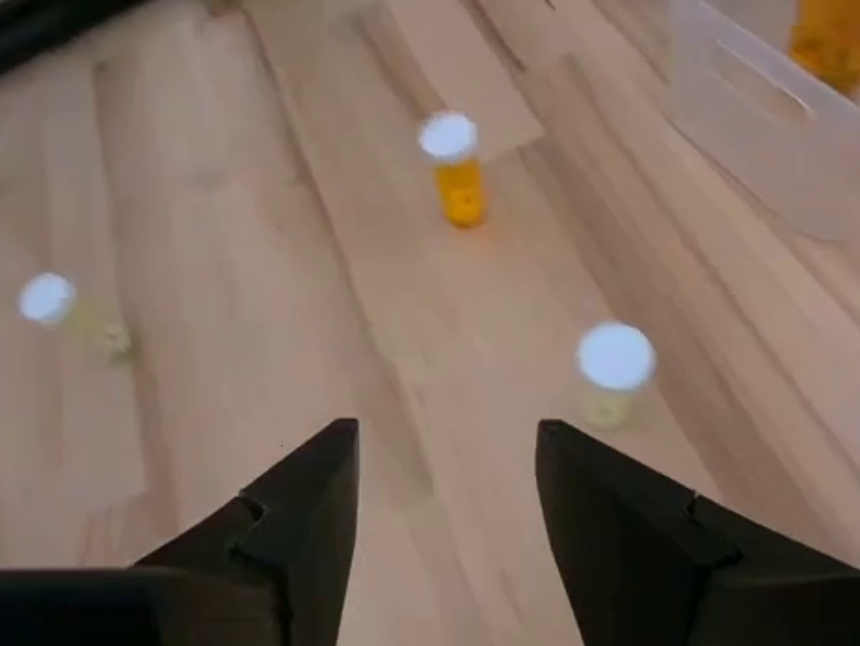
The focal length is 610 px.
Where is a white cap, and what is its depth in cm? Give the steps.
Position in the image: (449, 129)
Edges: (419, 137), (477, 137)
Size in the image = 477 - 419 = 58 px
True size ~ 2.7 cm
Distance from the camera = focal length * true size / size in the image = 610 * 2.7 / 58 = 28.4 cm
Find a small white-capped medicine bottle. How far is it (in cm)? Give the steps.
Position in the image: (615, 354)
Edges: (586, 379), (654, 368)
Size in the image = sqrt((654 - 586)**2 + (379 - 368)**2) = 69 px
True size ~ 2.4 cm
Distance from the camera = focal length * true size / size in the image = 610 * 2.4 / 69 = 21.2 cm
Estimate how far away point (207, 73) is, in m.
0.443
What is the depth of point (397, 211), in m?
0.346
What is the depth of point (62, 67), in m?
0.492
